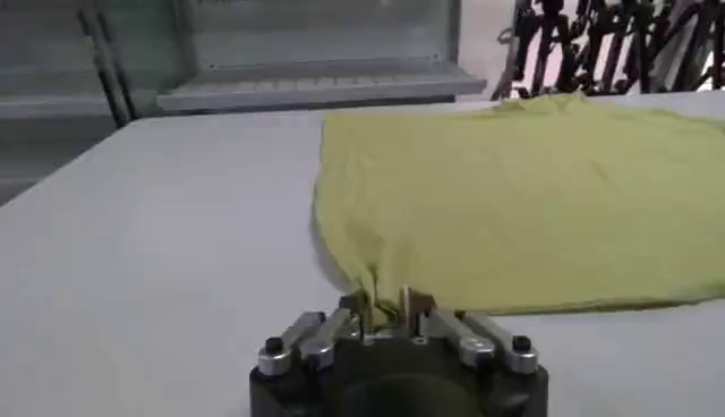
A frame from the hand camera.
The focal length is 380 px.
which farther the surface at (122, 366) vs the surface at (477, 47) = the surface at (477, 47)
the surface at (615, 167) behind the surface at (642, 288) (depth) = 6 inches
the surface at (579, 236) camera distance = 11 inches
depth to the surface at (496, 47) = 53 inches
